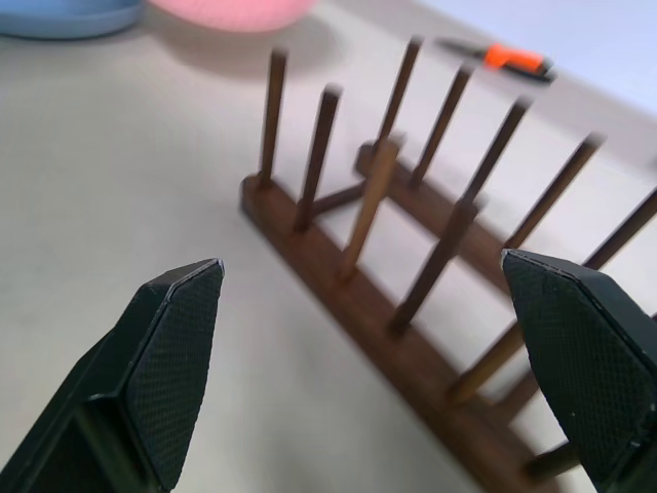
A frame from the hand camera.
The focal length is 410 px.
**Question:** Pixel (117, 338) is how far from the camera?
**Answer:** 64 mm

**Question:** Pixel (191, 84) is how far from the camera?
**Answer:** 321 mm

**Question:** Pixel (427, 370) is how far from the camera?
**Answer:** 170 mm

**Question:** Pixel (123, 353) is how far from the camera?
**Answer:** 61 mm

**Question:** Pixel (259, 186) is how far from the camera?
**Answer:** 234 mm

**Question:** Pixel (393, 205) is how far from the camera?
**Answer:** 272 mm

